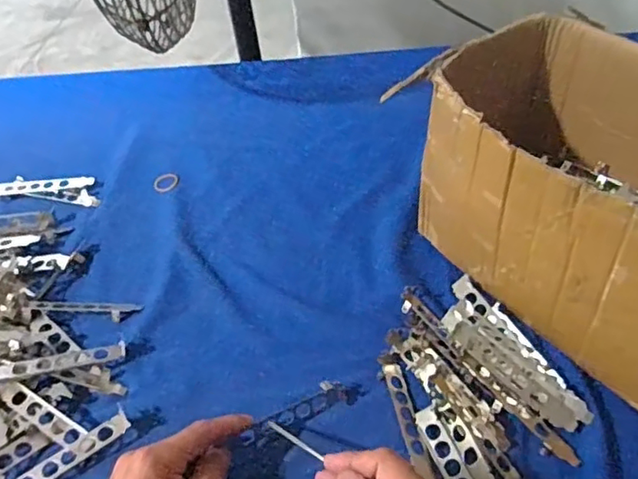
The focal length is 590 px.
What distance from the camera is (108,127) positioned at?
862mm

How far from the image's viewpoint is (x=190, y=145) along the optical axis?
81.0cm

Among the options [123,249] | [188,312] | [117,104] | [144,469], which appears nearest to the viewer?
[144,469]

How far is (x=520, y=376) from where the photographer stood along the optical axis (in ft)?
1.64

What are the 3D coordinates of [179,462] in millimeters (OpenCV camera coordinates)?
(-99, 158, 424)

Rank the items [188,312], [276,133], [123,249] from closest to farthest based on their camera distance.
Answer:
[188,312]
[123,249]
[276,133]

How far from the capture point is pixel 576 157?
1.972 feet

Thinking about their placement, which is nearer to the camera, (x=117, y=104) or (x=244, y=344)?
(x=244, y=344)

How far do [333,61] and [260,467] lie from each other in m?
0.65

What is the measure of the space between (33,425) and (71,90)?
61.5cm

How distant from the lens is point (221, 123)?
0.84 meters

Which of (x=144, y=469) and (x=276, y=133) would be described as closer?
(x=144, y=469)

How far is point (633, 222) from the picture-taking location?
38.2cm

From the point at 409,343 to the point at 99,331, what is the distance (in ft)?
1.00

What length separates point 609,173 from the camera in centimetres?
60.1

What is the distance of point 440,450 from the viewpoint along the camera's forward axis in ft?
1.53

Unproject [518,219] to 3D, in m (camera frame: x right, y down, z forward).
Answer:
(0.160, -0.016, 0.467)

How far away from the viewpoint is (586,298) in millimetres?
453

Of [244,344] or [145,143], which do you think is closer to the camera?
[244,344]

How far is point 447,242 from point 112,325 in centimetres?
34.6

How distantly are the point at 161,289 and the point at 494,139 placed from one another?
373 mm

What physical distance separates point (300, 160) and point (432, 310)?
0.988 ft

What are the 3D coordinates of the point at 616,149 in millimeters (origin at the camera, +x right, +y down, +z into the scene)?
(305, -93, 590)
